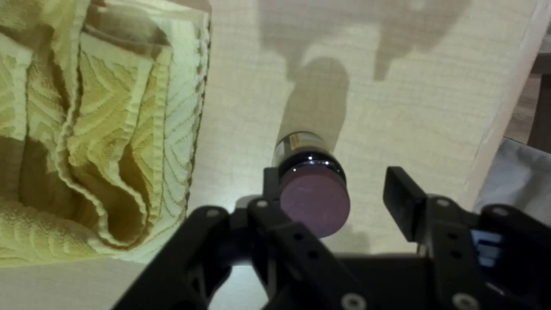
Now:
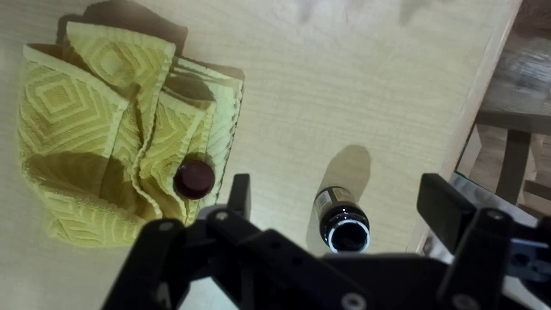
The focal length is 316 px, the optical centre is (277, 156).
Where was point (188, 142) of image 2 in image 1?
[137, 109]
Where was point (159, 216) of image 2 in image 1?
[104, 218]
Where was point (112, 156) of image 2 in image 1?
[28, 138]
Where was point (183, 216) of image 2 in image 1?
[143, 214]
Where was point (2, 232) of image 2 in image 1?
out of view
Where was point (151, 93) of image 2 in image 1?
[69, 37]
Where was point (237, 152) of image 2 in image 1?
[212, 120]
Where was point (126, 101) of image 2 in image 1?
[27, 51]
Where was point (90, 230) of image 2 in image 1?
[4, 246]
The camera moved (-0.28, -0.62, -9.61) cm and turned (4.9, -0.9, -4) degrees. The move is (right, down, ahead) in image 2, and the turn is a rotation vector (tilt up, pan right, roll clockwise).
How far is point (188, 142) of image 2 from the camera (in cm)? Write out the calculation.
Same point in image 1: (137, 109)
Lens distortion: small
Corrected for the turn = (137, 109) rotated by (-4.9, 0.9, 4) degrees = (147, 127)
Parallax in x = 147 - 188 = -41 px
Pixels from centre = 147 - 277 = -130 px
Depth = (focal length * move right - pixels from centre * move ahead) / parallax = (316 * (-0.28) - (-130) * (-9.61)) / (-41) = (-88.48 - 1249.3) / (-41) = -1337.78 / (-41) = 32.6 cm
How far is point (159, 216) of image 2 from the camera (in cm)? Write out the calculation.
Same point in image 1: (104, 218)
Lens distortion: small
Corrected for the turn = (104, 218) rotated by (-4.9, 0.9, 4) degrees = (102, 234)
Parallax in x = 102 - 159 = -57 px
Pixels from centre = 102 - 277 = -175 px
Depth = (focal length * move right - pixels from centre * move ahead) / parallax = (316 * (-0.28) - (-175) * (-9.61)) / (-57) = (-88.48 - 1681.75) / (-57) = -1770.23 / (-57) = 31.1 cm
